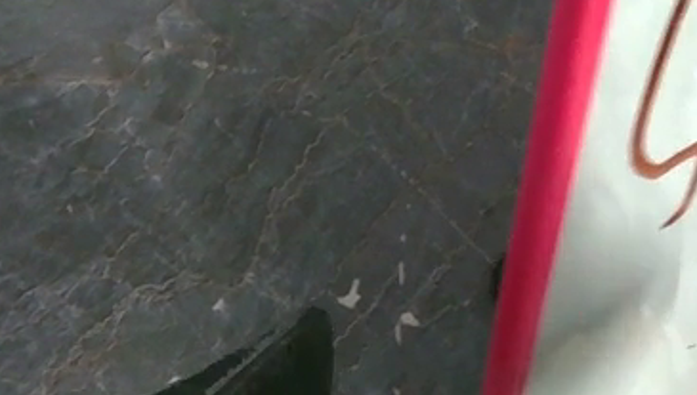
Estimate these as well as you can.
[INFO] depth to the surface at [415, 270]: 0.311m
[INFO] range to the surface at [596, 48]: 0.100m
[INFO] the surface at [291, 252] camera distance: 0.289m
